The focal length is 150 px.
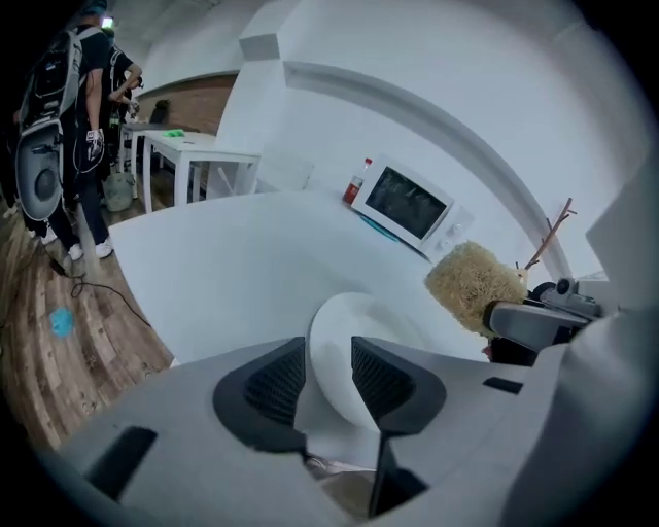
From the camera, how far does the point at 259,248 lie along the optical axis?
0.639ft

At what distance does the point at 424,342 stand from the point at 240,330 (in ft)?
0.772

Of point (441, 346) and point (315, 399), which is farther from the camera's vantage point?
point (441, 346)

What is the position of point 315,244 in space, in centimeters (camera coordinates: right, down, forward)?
(-2.4, -3.1, 26.9)

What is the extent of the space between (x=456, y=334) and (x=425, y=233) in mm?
404

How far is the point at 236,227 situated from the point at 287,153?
2.558 feet

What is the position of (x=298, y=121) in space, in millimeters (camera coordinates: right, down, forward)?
(-227, -1023, 888)

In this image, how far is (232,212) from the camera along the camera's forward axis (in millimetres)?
229

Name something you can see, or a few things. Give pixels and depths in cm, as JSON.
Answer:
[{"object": "plate", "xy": [356, 319], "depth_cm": 16.8}]

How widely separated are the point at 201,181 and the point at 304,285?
188.8cm

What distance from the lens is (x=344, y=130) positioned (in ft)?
2.742

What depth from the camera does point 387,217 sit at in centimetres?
56.6

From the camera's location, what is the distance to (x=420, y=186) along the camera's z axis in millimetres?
481

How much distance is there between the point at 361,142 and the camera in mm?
839

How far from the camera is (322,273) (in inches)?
8.51

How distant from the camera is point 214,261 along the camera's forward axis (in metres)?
0.145

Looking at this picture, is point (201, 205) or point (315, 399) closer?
point (315, 399)

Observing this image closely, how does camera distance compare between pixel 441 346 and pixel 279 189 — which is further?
pixel 279 189
